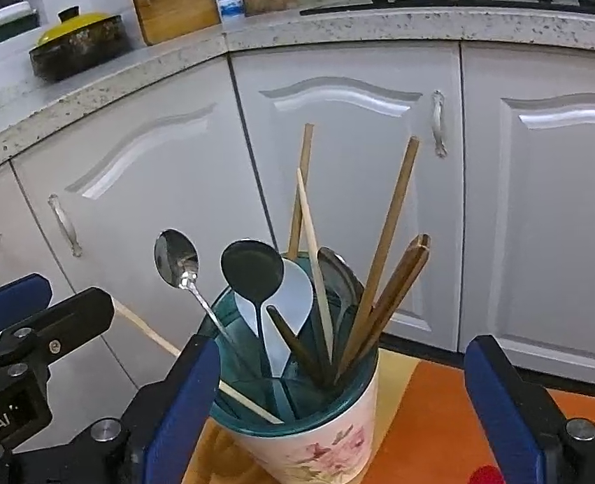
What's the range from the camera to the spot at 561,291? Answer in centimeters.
66 centimeters

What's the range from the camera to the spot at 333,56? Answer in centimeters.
66 centimeters

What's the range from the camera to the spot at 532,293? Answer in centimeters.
70 centimeters

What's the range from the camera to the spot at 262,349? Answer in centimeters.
29 centimeters

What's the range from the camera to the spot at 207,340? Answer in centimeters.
12 centimeters

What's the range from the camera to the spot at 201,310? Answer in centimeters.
88 centimeters

